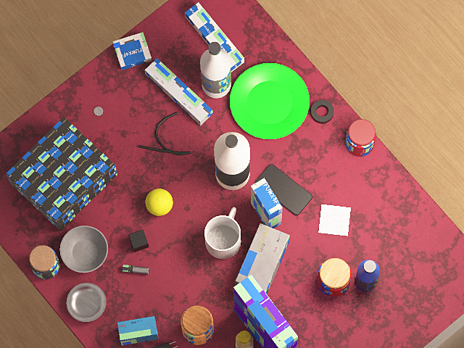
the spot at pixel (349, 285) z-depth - 5.02 m
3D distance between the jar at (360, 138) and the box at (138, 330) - 0.74 m
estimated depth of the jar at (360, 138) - 5.03 m
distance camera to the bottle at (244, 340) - 4.87 m
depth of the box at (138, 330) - 4.94 m
